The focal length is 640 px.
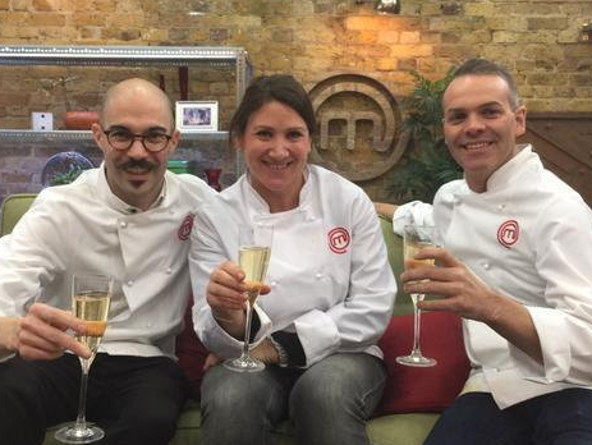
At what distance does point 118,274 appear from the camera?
199 centimetres

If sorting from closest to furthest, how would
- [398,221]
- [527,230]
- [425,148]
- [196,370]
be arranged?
[527,230], [196,370], [398,221], [425,148]

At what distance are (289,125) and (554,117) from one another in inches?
122

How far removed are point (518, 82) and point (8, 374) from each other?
3821mm

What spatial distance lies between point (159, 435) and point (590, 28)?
400 cm

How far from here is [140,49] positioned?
4.00m

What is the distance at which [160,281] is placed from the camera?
1988 mm

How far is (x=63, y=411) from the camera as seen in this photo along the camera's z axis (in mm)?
1689

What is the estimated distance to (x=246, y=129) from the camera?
1.92 m

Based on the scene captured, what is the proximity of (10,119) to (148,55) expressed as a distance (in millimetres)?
1242

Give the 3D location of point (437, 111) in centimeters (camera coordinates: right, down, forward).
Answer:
(91, -71, 410)

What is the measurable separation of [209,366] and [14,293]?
589 millimetres

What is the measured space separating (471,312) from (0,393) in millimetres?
1118

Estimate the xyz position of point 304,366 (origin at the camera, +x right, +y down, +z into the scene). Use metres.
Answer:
(0.02, 0.40, 1.79)

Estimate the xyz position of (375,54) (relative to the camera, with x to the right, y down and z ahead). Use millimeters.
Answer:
(546, -1159, 4374)

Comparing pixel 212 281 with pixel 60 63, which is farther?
pixel 60 63

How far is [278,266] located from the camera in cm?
188

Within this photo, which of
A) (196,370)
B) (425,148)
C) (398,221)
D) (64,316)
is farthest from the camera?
(425,148)

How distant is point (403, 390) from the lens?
1851mm

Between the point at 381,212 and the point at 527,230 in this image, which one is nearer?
the point at 527,230

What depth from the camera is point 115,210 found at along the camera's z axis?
6.49 feet

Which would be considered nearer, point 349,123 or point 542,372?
point 542,372

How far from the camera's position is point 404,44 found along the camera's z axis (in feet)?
14.3
